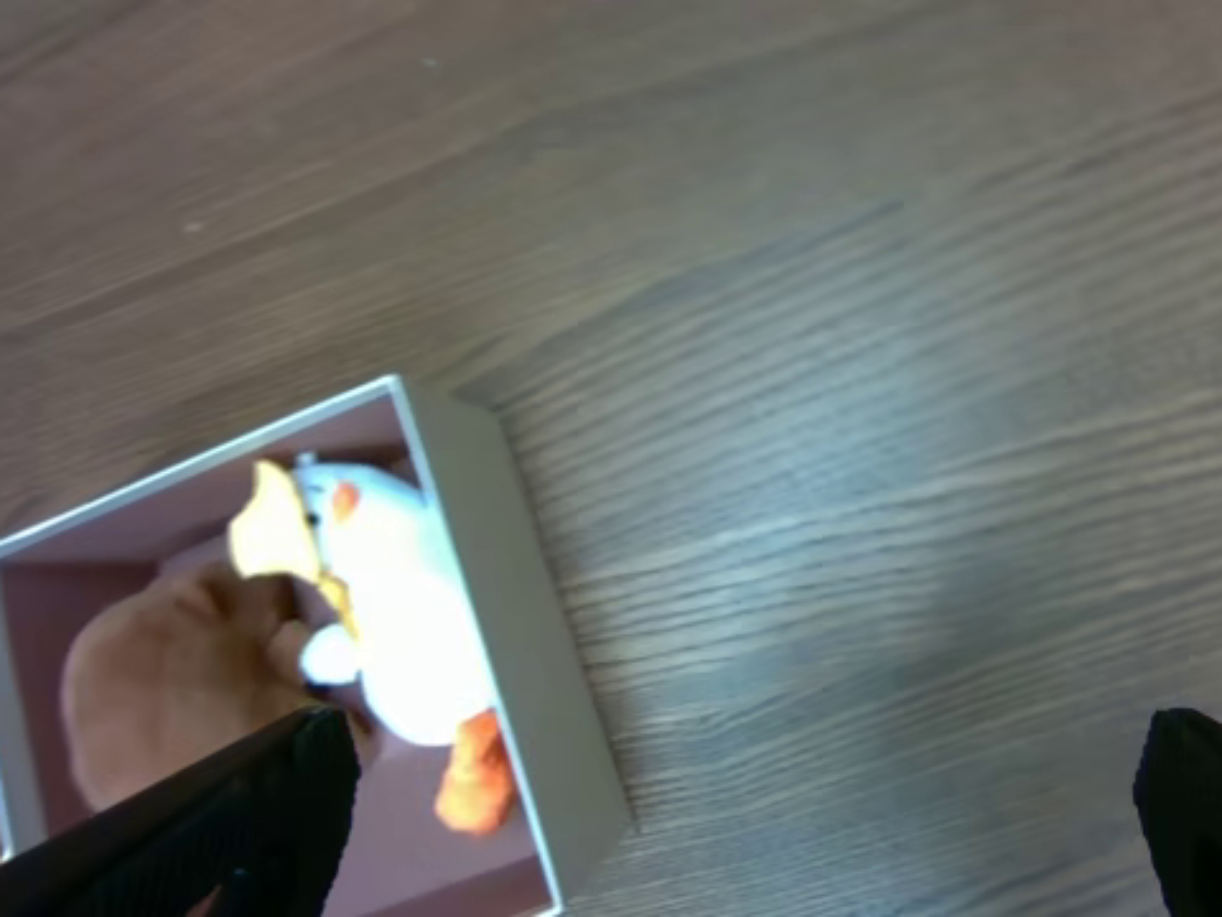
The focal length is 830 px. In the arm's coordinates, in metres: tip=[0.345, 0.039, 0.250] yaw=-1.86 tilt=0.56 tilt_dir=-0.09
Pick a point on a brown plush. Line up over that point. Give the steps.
Brown plush: at (184, 658)
Where the gripper would land: (812, 613)
Error right in the image ≈ -0.236 m
Error up in the image ≈ -0.018 m
Image right, in the arm's axes = (cos(yaw), sin(yaw)) = (cos(-1.86), sin(-1.86)) = (-0.285, -0.958)
Image up, in the arm's axes = (-sin(yaw), cos(yaw)) = (0.958, -0.285)
Move = error right × image right + error up × image up = -0.236 × (-0.285, -0.958) + (-0.018) × (0.958, -0.285) = (0.050, 0.231) m
Target = tip + move = (0.345, 0.039) + (0.050, 0.231) = (0.395, 0.270) m
Length of the move = √(0.050² + 0.231²) = 0.236 m
Lined up already (within 0.02 m)? 0.236 ≥ 0.02, so no
